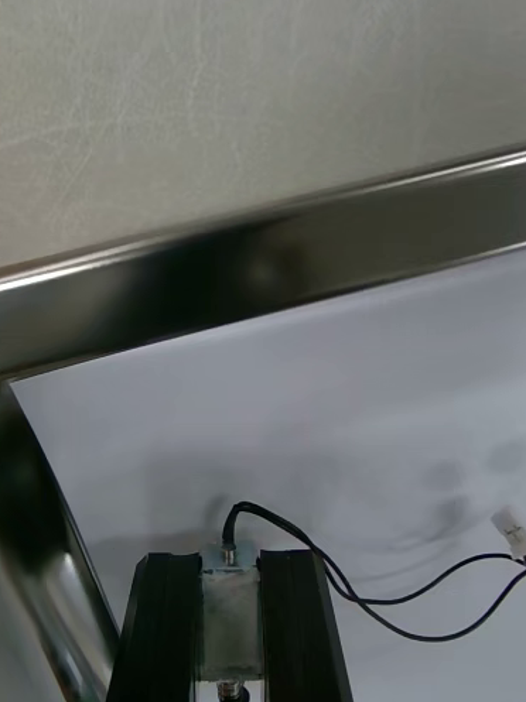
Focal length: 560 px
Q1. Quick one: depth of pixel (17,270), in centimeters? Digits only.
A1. 6.0

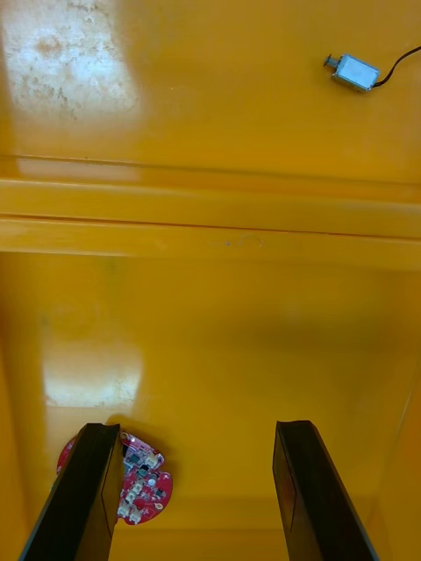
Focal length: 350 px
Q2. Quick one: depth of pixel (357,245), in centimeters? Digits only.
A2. 15.2

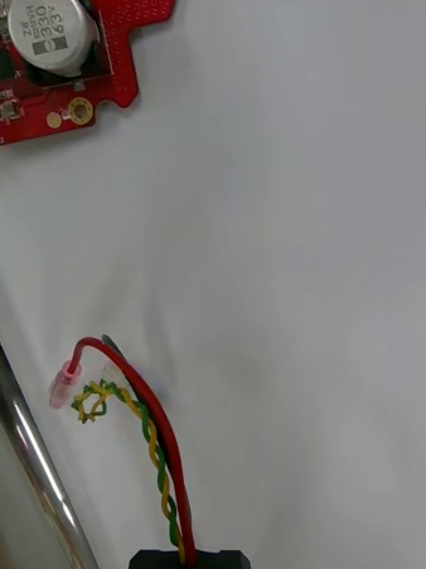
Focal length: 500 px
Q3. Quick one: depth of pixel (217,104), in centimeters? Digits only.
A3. 12.2

